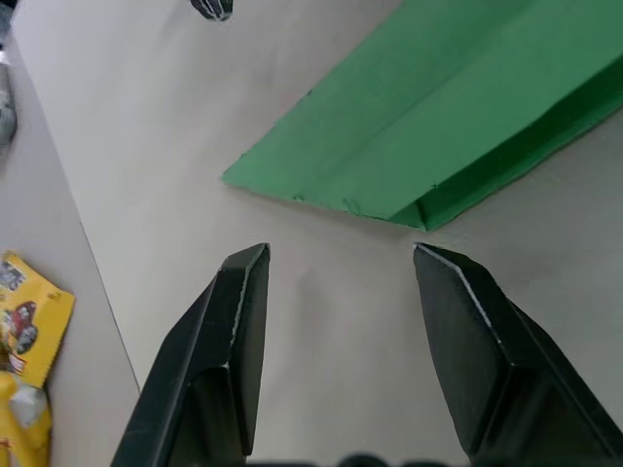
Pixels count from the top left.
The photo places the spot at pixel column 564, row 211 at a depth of 88 millimetres.
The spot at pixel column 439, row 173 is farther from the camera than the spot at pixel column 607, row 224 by 21 millimetres.
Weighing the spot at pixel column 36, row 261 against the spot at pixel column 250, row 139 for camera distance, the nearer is the spot at pixel column 250, row 139.
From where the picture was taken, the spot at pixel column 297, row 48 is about 151 millimetres away.
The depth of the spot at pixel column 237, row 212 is 156 millimetres.
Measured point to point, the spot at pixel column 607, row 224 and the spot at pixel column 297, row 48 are 121 millimetres apart.
